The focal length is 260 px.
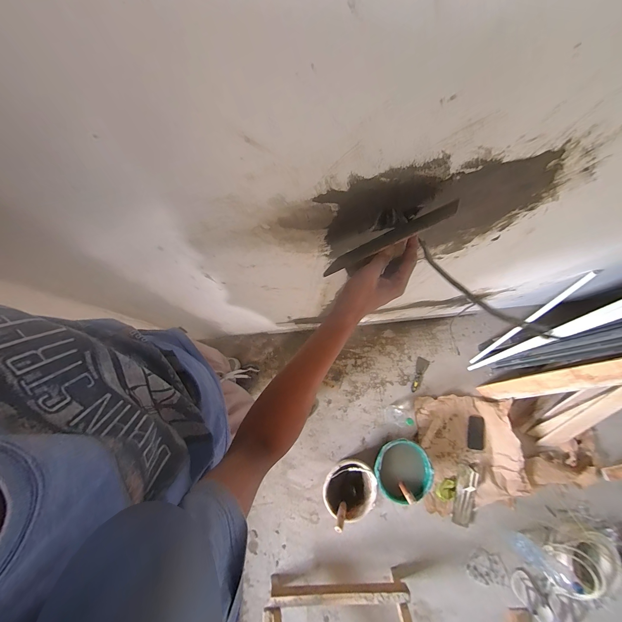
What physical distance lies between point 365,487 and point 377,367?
0.594 metres

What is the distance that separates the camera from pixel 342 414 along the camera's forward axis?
1.440 meters

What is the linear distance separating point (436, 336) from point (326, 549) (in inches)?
49.96

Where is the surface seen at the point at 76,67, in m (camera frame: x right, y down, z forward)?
(-0.164, -0.170, 0.184)

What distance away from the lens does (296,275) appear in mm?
641

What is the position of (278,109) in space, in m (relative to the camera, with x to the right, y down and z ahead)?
(-0.028, -0.175, 0.228)

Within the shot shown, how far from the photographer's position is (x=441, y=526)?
1.332 meters

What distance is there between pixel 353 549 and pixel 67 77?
6.001 feet

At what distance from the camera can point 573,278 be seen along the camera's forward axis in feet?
3.145

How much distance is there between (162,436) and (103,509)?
11.9 cm

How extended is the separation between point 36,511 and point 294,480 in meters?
1.431

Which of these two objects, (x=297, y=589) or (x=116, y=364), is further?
(x=297, y=589)

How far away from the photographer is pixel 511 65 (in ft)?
0.698

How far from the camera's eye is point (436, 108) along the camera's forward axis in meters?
0.243

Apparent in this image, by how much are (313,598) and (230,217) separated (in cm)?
149.2

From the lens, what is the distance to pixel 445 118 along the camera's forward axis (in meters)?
0.254

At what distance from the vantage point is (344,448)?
139.5 centimetres

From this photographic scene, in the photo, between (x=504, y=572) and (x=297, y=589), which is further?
(x=504, y=572)

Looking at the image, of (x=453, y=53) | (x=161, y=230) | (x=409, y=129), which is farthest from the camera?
(x=161, y=230)

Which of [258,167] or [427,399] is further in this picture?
[427,399]

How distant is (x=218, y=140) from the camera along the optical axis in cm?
24.9

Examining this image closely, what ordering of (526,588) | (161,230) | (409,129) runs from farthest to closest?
(526,588) > (161,230) > (409,129)

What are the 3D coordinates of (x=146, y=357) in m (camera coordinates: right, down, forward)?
(-0.234, 0.065, 0.373)
